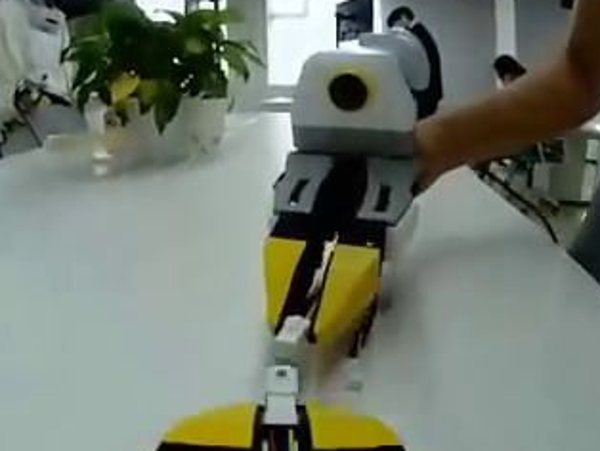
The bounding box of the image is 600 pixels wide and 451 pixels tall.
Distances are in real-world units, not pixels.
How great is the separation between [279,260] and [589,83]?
0.370 meters

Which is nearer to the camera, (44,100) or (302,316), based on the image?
(302,316)

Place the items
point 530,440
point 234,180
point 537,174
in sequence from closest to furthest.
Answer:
point 530,440 → point 234,180 → point 537,174

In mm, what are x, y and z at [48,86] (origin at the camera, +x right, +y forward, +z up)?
(-868, 1135, 476)

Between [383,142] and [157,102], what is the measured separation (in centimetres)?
48.8

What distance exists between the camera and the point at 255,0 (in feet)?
14.770

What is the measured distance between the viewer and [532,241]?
1.141 ft

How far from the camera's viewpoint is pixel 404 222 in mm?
208

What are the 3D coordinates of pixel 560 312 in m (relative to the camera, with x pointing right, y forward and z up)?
(0.178, 0.228, -0.060)

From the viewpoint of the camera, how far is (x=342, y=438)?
0.084m

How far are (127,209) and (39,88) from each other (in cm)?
104.3

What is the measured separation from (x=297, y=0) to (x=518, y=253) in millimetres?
4992

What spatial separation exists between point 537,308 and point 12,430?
1.025 feet

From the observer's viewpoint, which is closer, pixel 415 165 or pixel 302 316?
pixel 302 316

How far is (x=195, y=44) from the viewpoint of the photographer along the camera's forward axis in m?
0.619

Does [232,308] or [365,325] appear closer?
[365,325]

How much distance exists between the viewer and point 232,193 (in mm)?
501

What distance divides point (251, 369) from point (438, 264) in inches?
7.12

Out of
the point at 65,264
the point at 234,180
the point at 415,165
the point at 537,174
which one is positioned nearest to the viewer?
the point at 415,165

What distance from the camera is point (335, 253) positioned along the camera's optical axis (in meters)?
0.185

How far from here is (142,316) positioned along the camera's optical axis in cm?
23.4

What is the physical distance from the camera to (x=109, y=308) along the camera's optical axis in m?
0.241

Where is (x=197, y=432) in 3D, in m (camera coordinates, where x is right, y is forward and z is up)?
(-0.025, 0.086, -0.051)
